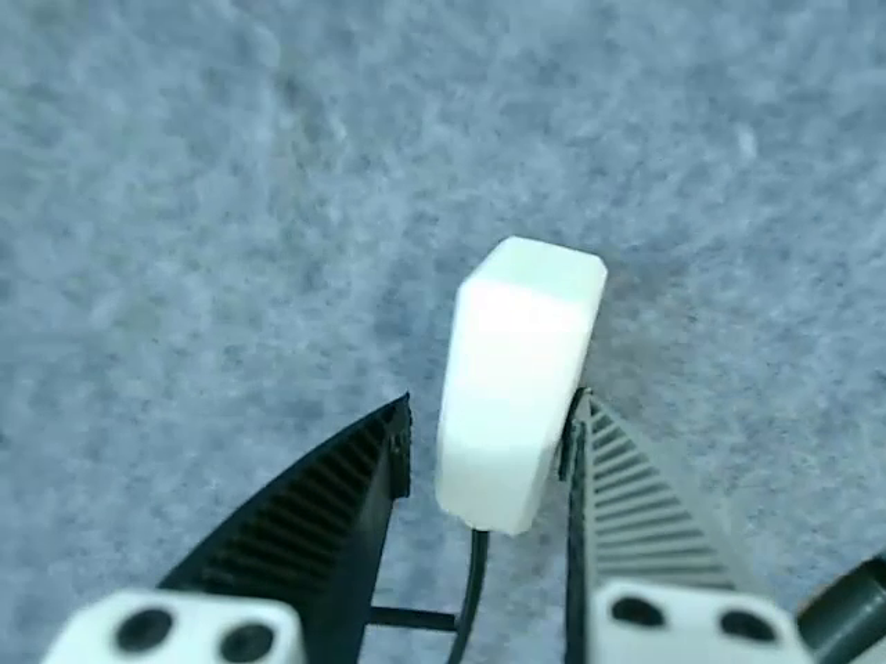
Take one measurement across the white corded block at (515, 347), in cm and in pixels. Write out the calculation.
Real size ≈ 5.6 cm
Endpoints: (470, 524), (543, 243)
Apparent size = √((543 - 470)² + (524 - 243)²) = 290 px
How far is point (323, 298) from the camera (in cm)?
12.2
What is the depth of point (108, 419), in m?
0.133
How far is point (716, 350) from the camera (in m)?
0.132
